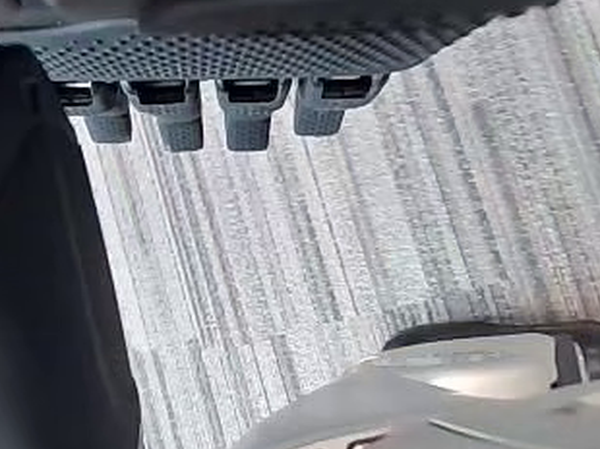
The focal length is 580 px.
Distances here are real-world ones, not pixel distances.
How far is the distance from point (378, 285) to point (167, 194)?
0.875 feet

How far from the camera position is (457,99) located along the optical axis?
0.606 m

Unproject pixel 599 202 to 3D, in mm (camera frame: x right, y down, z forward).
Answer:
(258, -19, 576)

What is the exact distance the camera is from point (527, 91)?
59.2 centimetres

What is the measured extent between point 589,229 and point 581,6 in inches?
7.92

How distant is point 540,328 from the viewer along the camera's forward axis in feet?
1.908

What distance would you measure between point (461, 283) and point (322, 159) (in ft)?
0.610

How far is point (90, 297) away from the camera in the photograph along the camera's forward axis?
59 millimetres

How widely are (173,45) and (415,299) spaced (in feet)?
1.861

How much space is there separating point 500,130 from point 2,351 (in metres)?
0.597

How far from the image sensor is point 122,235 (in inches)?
27.72

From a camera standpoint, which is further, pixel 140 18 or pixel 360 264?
pixel 360 264

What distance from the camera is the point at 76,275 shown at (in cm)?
5.6

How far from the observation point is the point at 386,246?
621mm

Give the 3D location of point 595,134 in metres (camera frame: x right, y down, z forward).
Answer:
(0.256, -0.080, 0.579)

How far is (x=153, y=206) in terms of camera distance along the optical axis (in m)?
0.695

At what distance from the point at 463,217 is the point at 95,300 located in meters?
0.568

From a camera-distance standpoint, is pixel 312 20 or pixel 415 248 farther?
pixel 415 248

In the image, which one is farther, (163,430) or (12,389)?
(163,430)

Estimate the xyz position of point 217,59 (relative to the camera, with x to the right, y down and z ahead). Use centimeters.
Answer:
(-1.1, -2.2, 7.7)

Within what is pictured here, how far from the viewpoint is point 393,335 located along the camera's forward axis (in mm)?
616
